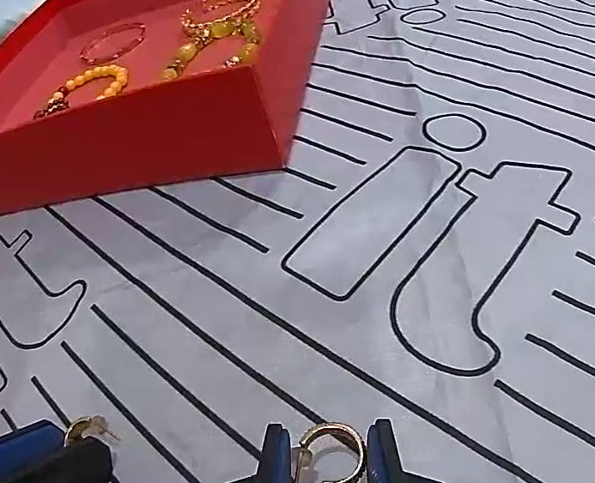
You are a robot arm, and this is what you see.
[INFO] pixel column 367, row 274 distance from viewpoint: 17.5 cm
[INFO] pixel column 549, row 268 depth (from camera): 15.9 cm
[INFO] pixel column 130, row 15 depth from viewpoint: 41.2 cm
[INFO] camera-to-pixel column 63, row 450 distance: 13.2 cm
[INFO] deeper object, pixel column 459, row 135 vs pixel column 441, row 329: pixel column 459, row 135
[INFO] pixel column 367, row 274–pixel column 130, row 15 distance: 35.5 cm
